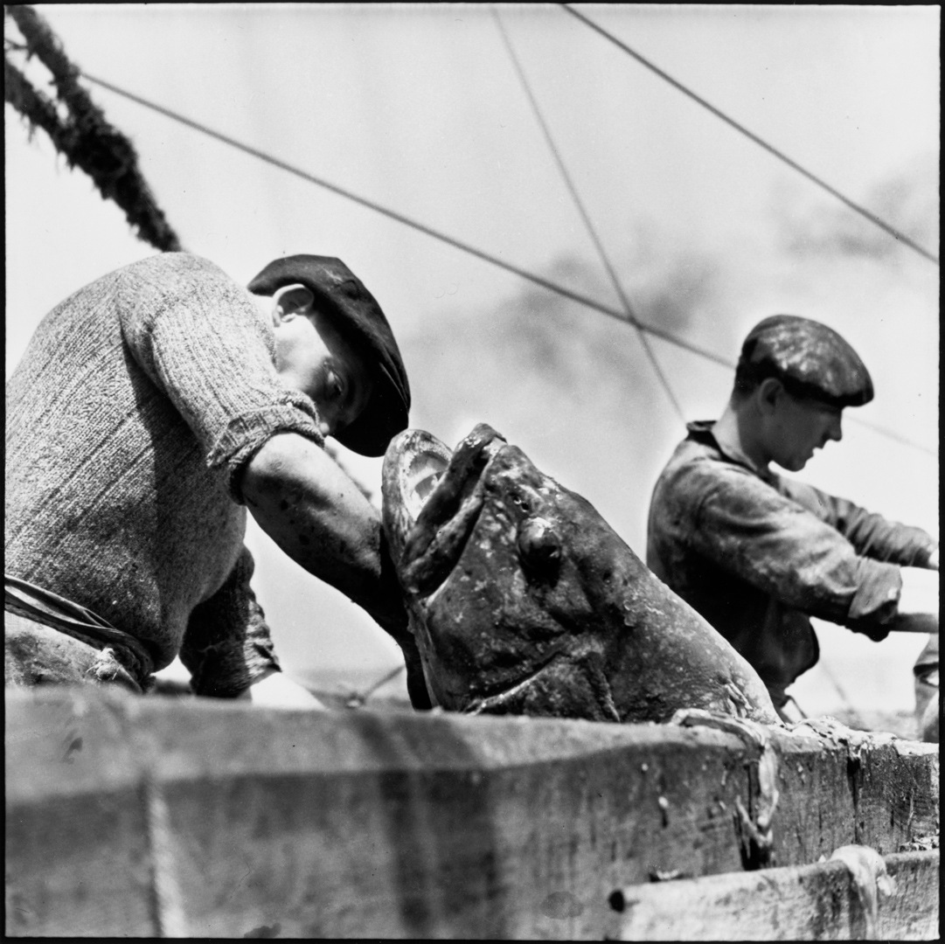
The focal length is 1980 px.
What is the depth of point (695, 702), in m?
2.85
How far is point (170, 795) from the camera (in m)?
2.04
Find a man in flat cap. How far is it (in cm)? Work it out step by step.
Pixel: (190, 472)
Endpoints: (77, 679), (318, 256)
Size in the image = sqrt((318 - 77)^2 + (679 - 256)^2) = 487 px
Actual size ≈ 76.0 cm
Depth = focal length * actual size / size in the image = 1980 * 76.0 / 487 = 309.0 cm
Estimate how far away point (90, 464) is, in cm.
305.8
